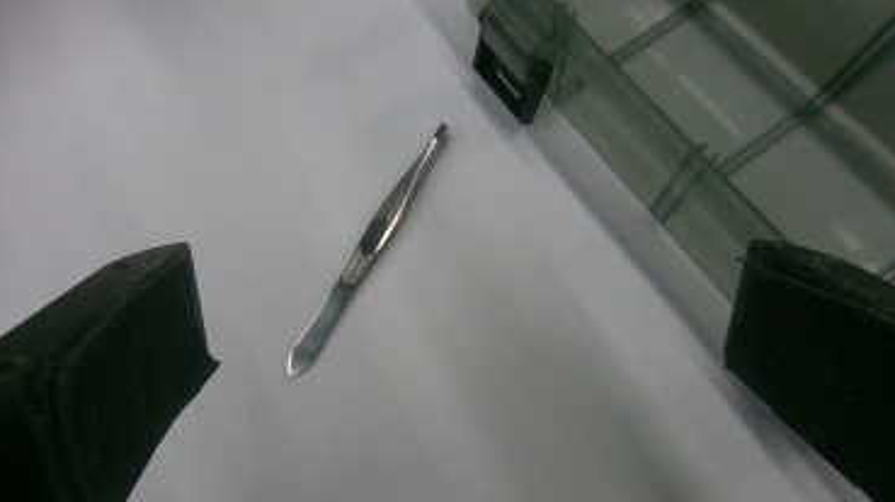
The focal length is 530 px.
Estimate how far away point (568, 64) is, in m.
0.136
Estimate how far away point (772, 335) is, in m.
0.078
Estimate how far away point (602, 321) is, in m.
0.148
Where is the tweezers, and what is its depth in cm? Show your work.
Pixel: (367, 253)
Edges: (291, 373), (445, 126)
Apparent size = √((445 - 291)² + (373 - 126)²) = 291 px
Real size ≈ 9.0 cm
Depth = focal length × real size / apparent size = 530 × 9.0 / 291 = 16.4 cm
